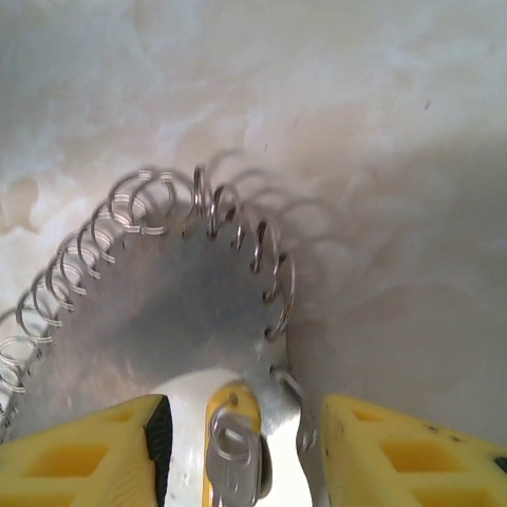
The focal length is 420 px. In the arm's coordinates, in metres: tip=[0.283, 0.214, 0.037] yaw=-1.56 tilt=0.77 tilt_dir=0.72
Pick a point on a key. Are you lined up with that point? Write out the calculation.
Key: pixel (236, 452)
Spot straight below the gripper: (295, 392)
Offset right in the image ≈ -0.017 m
Offset up in the image ≈ -0.019 m
Image right, in the arm's axes = (cos(yaw), sin(yaw)) = (cos(-1.56), sin(-1.56)) = (0.011, -1.000)
Image up, in the arm's axes = (-sin(yaw), cos(yaw)) = (1.000, 0.011)
Move = offset right * image right + offset up * image up = -0.017 * (0.011, -1.000) + (-0.019) * (1.000, 0.011) = (-0.019, 0.017) m
New position = tip + move = (0.283, 0.214) + (-0.019, 0.017) = (0.264, 0.231) m
Distance to move = sqrt((-0.019)^2 + 0.017^2) = 0.025 m
Lined up (within 0.02 m)? 0.025 >= 0.02, so no
